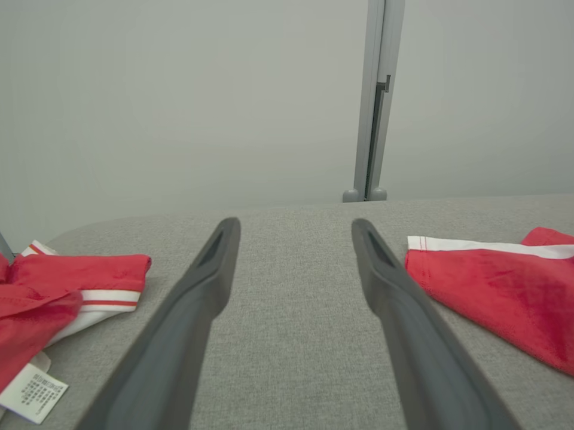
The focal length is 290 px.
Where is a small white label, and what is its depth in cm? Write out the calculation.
Pixel: (30, 396)
Edge pixels: (11, 381), (53, 406)
Span in pixels = sqrt((53 - 11)^2 + (406 - 381)^2) = 49 px
True span: about 3.0 cm
Depth = focal length * true span / span in pixels = 290 * 3.0 / 49 = 17.8 cm
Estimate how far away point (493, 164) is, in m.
0.705
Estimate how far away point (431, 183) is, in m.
0.728
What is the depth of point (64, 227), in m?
0.737
